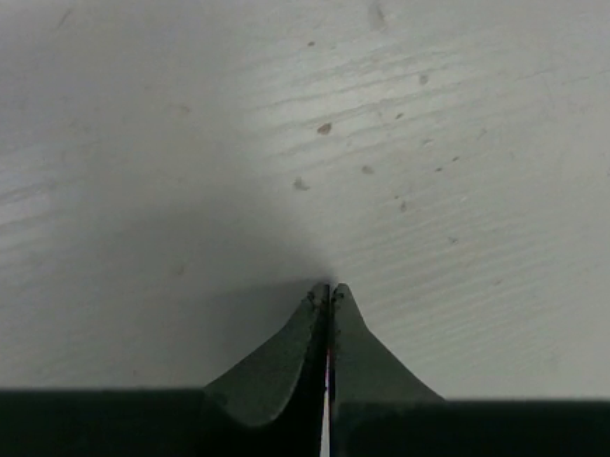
- What is the depth value of the point at (474, 316)? No need to be exact.
- Its depth is about 17 centimeters.
- Quick one: depth of the point at (335, 132)? No need to be exact.
- Estimated at 13 centimeters.
- Depth to the point at (77, 377), please. No need to be exact.
- Estimated at 14 centimeters.
- How much distance lies between the point at (474, 316) and the point at (335, 132), point to point? No need to be exact.
- Roughly 8 centimeters in a straight line.
- For this image, determine the depth of the point at (147, 157). No need to be exact.
- I'd say 13 centimeters.
